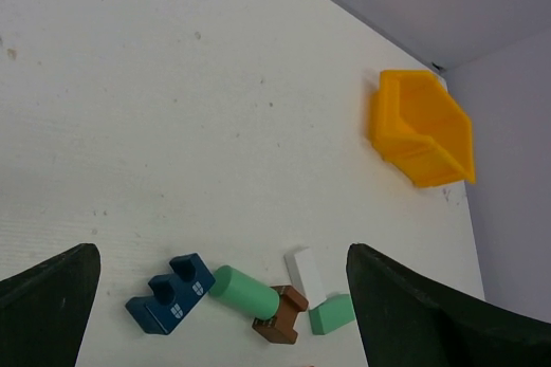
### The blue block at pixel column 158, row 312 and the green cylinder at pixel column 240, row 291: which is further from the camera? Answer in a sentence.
Between the green cylinder at pixel column 240, row 291 and the blue block at pixel column 158, row 312, the one that lies farther from the camera is the green cylinder.

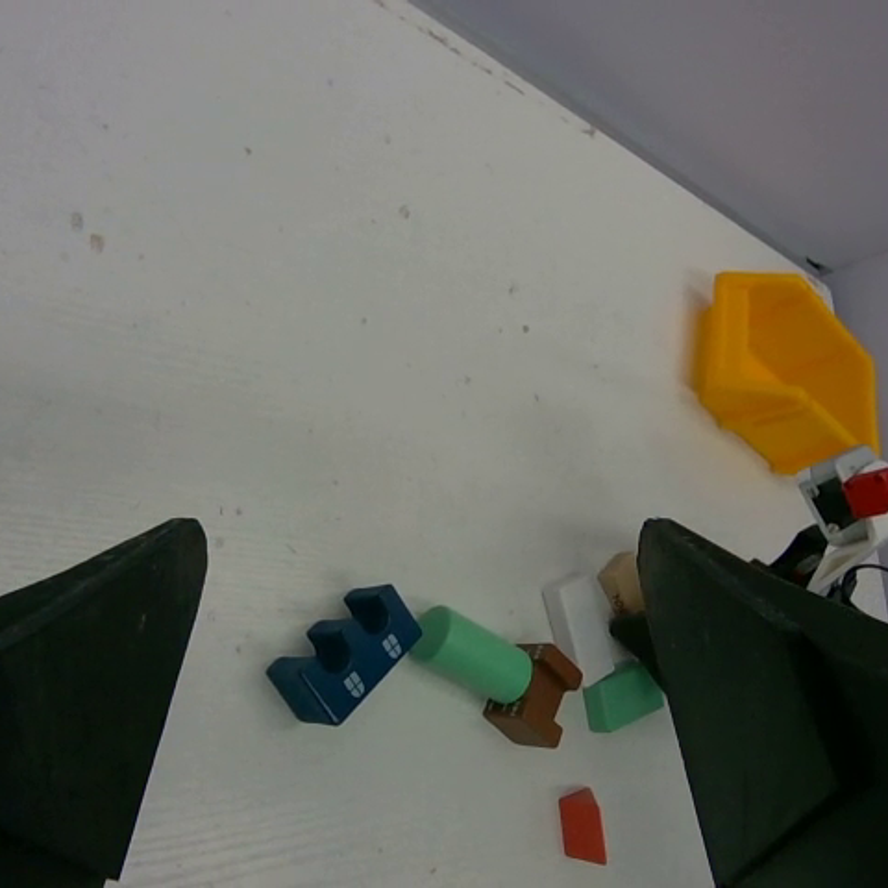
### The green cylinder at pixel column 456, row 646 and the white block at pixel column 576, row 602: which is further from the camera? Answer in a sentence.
Between the white block at pixel column 576, row 602 and the green cylinder at pixel column 456, row 646, the one that lies farther from the camera is the white block.

